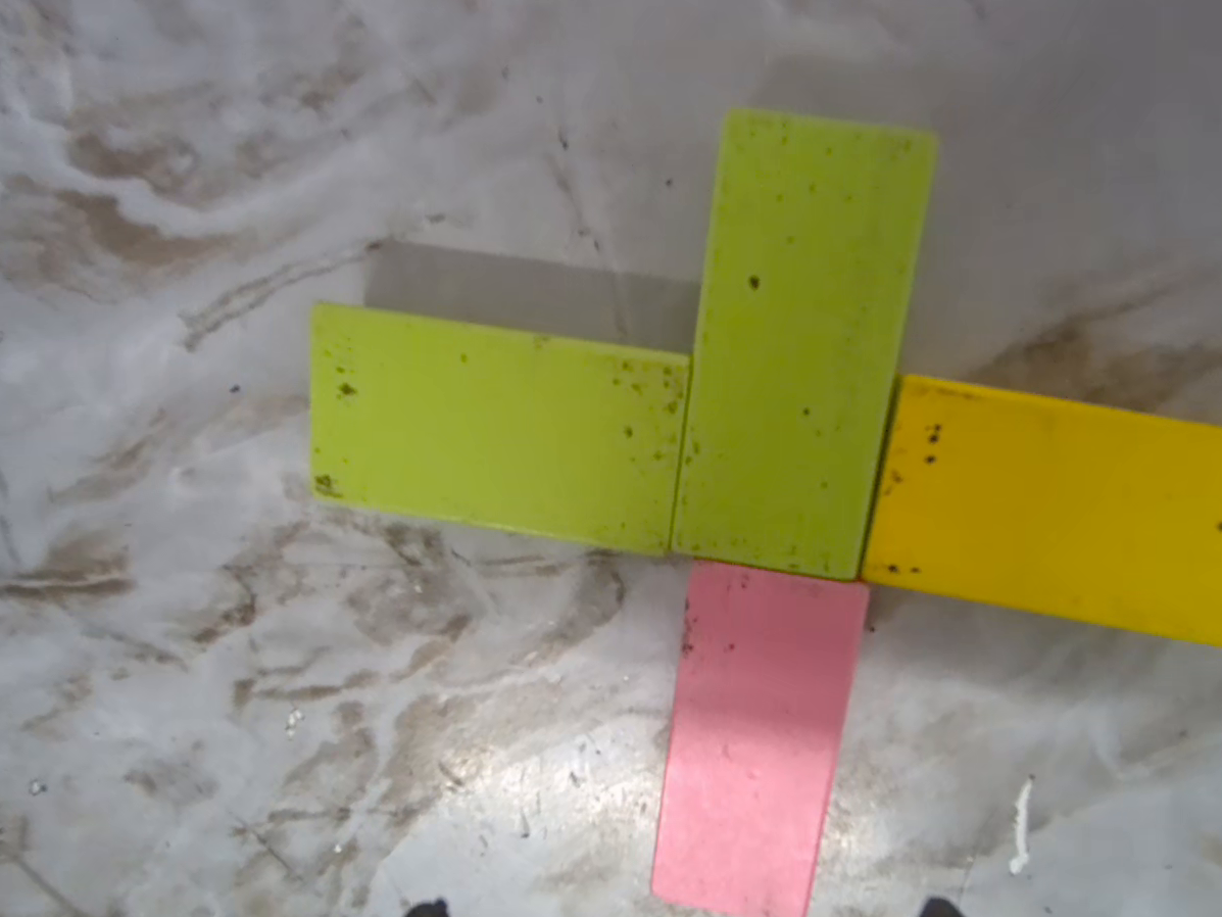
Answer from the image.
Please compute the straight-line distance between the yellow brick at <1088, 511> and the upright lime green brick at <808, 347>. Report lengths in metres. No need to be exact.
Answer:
Roughly 0.05 metres.
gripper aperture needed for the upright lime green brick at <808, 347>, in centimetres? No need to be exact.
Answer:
Around 3 centimetres across.
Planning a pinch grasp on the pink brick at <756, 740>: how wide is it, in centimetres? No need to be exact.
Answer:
Around 3 centimetres across.
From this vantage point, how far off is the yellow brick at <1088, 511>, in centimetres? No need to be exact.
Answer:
Estimated at 10 centimetres.
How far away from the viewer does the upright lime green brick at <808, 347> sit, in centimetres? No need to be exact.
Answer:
Looks like 10 centimetres.
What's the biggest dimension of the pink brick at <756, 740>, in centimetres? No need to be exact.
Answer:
It's 6 centimetres long.
